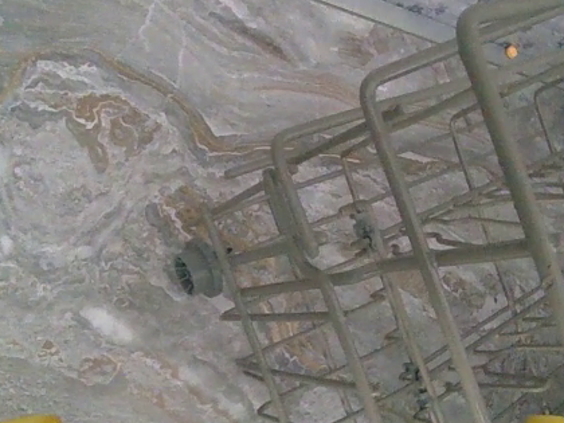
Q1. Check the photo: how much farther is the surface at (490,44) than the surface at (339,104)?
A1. 11.8 centimetres.

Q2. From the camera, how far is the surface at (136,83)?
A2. 33.9 centimetres.

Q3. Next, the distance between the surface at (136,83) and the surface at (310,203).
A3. 14.2 centimetres.

